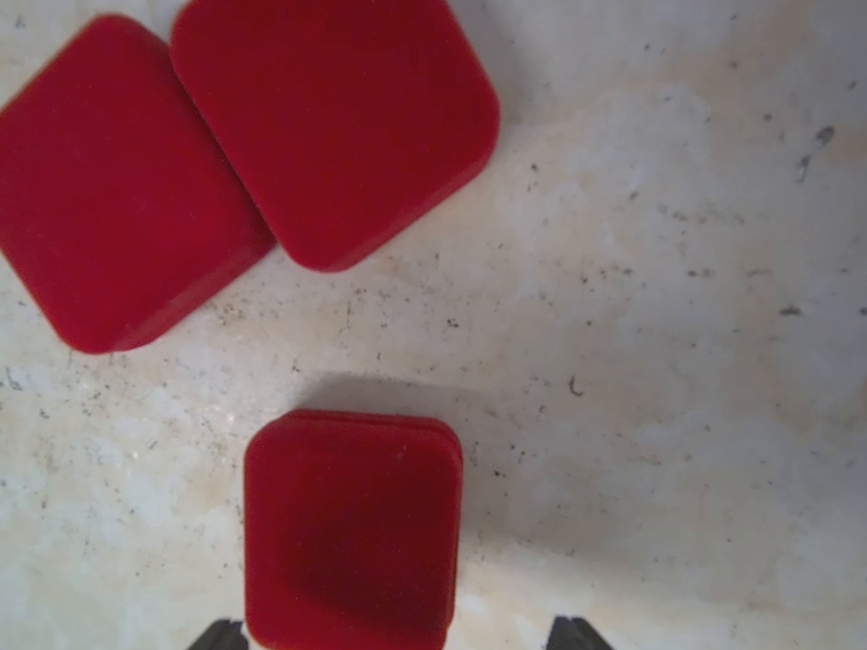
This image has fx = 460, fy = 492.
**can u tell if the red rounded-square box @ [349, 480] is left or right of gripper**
left

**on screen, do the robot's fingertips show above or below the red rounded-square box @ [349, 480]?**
below

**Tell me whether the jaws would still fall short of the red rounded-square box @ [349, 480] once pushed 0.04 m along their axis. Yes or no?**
no

